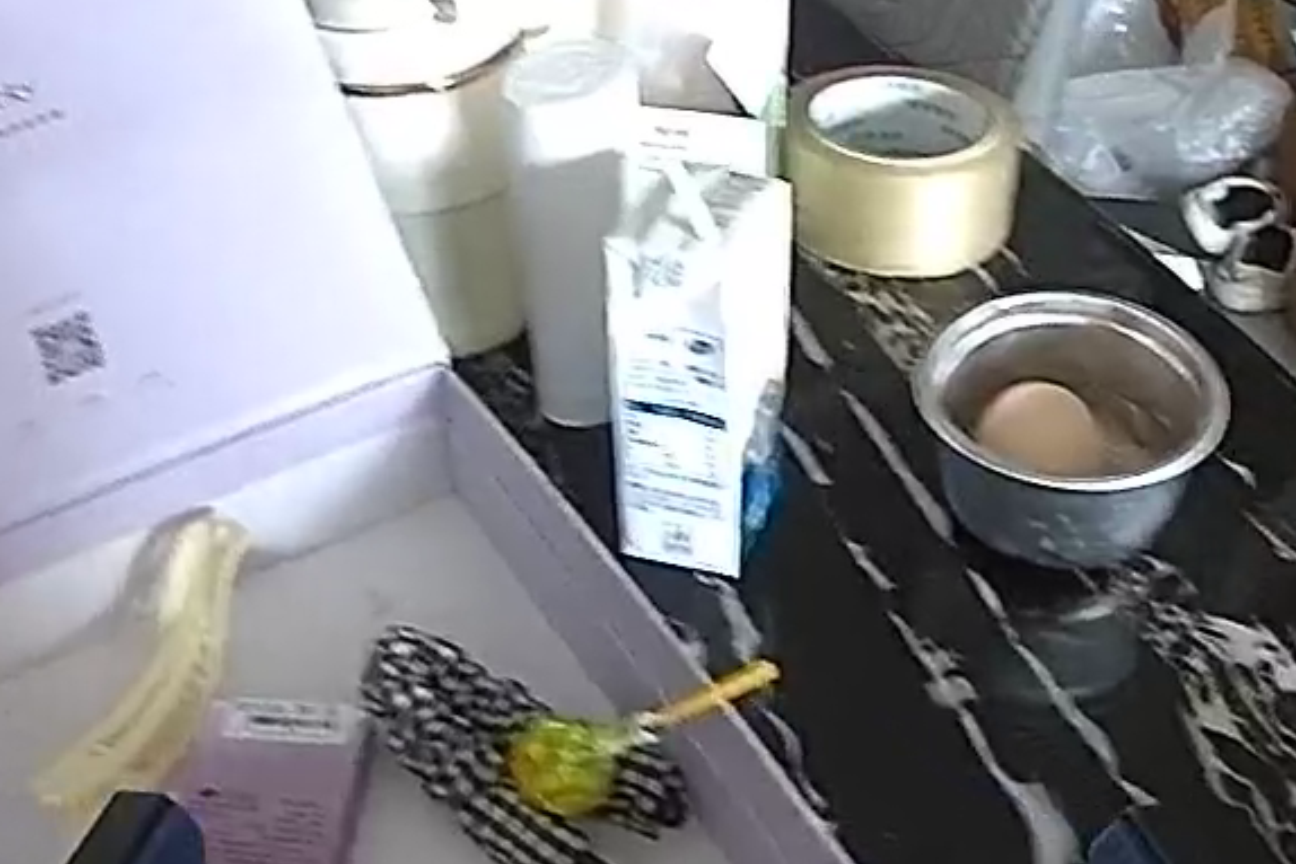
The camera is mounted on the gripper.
Starting at the middle of the photo, does the path to the lilac box at (44, 244) head away from or towards the left border?
Answer:
towards
With the camera held level facing south, which way from centre lies the tape roll, west or east?
Answer:
west
